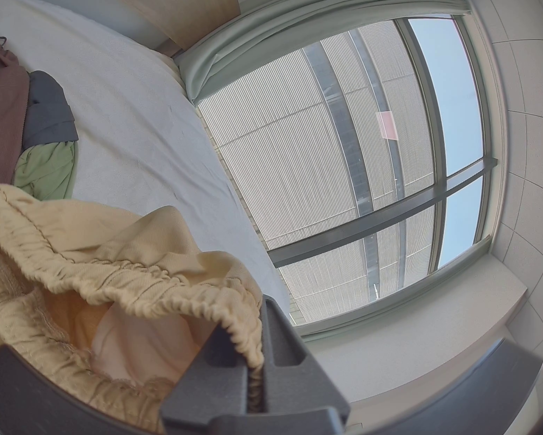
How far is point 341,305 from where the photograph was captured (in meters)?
1.77

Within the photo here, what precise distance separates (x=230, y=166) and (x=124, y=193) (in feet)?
2.98

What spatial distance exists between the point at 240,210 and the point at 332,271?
3.330 feet

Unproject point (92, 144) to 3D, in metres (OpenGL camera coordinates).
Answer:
(-0.355, 0.142, -0.238)

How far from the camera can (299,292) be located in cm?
165.4

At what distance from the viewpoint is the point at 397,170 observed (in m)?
1.28

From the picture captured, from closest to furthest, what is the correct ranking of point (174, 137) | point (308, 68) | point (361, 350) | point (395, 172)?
point (174, 137)
point (308, 68)
point (395, 172)
point (361, 350)

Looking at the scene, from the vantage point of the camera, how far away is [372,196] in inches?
53.83

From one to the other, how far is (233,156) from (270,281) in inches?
33.91

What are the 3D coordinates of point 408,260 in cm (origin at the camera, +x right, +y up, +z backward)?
(140.8, -46.0, -161.9)

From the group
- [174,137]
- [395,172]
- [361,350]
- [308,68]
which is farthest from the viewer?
[361,350]

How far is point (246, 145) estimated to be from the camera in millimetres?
1108

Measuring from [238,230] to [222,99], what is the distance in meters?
0.80

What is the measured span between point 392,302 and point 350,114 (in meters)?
1.79

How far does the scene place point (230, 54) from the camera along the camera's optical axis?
71.8cm

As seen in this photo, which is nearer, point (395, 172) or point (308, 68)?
point (308, 68)

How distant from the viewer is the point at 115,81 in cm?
30.5

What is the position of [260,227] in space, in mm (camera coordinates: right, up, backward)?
(-86, -80, -1425)

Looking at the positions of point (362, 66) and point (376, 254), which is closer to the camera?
point (362, 66)

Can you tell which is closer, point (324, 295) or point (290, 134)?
point (290, 134)

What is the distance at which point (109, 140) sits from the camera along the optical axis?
0.28m

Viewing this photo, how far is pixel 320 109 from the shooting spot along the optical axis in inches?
40.68

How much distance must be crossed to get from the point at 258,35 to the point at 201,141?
0.65 metres
